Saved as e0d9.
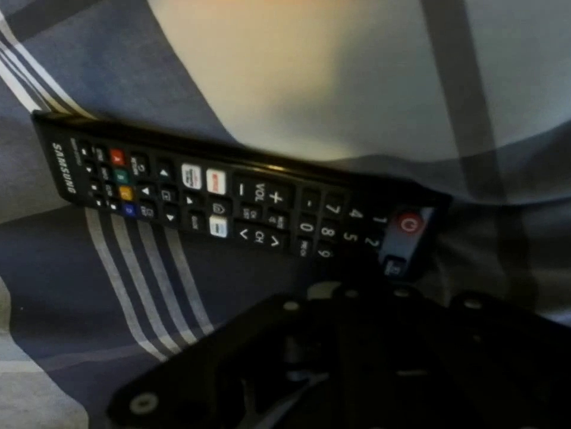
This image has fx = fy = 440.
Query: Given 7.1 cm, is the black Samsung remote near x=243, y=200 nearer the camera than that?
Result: nope
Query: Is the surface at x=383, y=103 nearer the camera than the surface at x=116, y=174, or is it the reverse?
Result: the surface at x=383, y=103
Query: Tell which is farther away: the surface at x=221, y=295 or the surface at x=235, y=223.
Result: the surface at x=221, y=295
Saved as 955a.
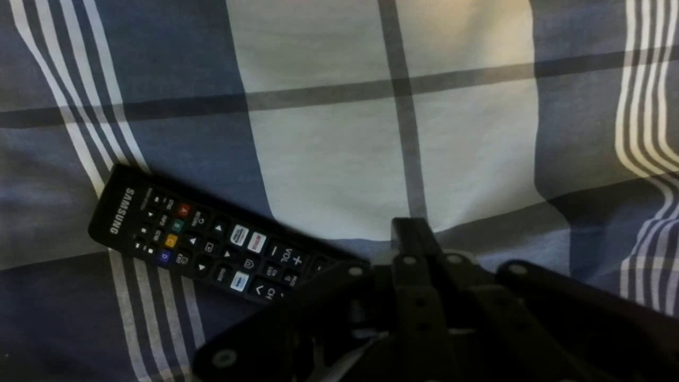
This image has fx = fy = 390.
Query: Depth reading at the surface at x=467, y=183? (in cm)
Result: about 21.3 cm
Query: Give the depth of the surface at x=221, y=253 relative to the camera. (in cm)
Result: about 20.7 cm
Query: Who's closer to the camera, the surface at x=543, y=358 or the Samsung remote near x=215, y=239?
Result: the surface at x=543, y=358
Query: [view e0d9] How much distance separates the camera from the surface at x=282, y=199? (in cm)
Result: about 14.7 cm
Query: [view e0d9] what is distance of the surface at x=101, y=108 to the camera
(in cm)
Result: about 16.7 cm
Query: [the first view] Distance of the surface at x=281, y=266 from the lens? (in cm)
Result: about 16.9 cm
